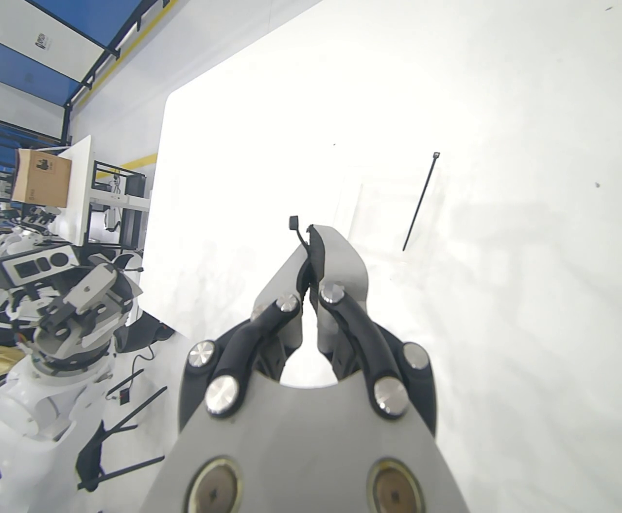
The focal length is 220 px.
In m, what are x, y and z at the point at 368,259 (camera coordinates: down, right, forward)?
(0.023, 0.049, 0.262)

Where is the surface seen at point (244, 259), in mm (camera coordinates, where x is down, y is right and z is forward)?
(34, -146, 382)

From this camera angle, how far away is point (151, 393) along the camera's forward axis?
5.670ft

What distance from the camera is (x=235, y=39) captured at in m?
1.514

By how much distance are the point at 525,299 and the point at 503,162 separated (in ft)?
0.407

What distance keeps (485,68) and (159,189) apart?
67.0 cm

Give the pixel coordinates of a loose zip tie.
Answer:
(421, 200)

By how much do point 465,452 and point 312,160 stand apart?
362 mm

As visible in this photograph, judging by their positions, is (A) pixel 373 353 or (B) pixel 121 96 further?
(B) pixel 121 96

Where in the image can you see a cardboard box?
(41, 177)

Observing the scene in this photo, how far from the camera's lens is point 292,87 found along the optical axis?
340 millimetres

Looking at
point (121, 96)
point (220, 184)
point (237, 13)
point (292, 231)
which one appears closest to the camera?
point (292, 231)

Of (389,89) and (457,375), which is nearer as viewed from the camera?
(457,375)

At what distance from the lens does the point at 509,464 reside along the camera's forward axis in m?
0.180

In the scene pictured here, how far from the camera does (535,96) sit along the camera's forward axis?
192 millimetres

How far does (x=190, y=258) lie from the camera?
0.463 meters

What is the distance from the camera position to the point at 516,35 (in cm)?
19.9

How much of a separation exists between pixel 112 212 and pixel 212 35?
6.128ft

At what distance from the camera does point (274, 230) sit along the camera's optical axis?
0.348 meters
